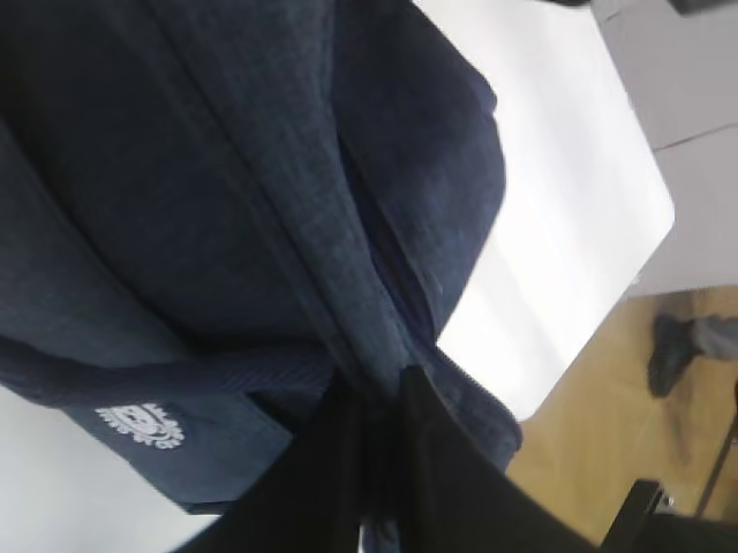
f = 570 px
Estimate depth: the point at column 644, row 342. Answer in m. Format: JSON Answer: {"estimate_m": 1.888}
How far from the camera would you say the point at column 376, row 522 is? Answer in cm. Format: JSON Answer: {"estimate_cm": 10.3}
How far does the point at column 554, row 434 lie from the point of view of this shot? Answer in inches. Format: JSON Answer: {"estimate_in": 60.1}
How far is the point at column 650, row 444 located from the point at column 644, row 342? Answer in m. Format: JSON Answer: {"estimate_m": 0.321}
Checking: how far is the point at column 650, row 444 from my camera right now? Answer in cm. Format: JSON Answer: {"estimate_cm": 183.4}
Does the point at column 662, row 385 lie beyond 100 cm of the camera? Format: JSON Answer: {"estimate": true}
